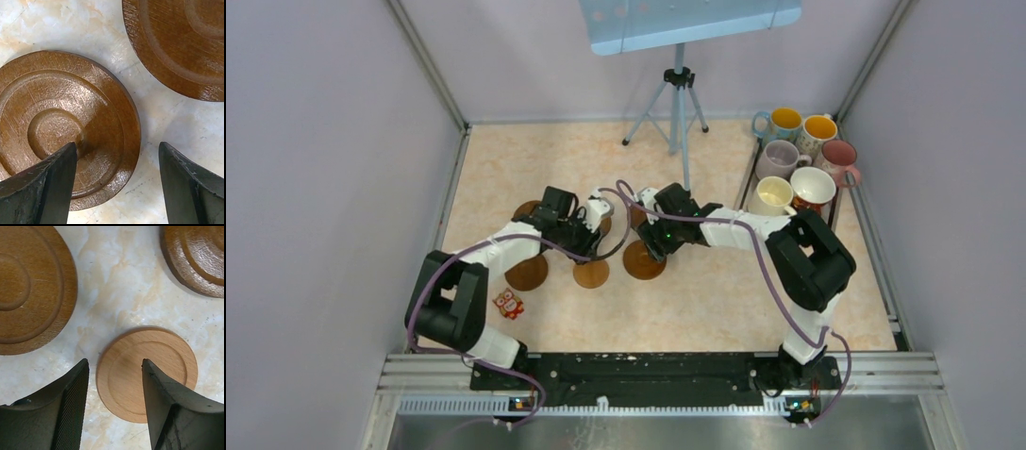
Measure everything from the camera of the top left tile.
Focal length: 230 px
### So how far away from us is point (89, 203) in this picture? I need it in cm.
Approximately 15.7 centimetres.

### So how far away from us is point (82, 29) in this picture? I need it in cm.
Approximately 13.8 centimetres.

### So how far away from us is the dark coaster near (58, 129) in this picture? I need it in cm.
Approximately 15.2 centimetres.

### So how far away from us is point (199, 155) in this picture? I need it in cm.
Approximately 14.7 centimetres.

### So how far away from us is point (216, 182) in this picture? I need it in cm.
Approximately 8.1 centimetres.

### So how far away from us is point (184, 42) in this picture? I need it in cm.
Approximately 12.3 centimetres.

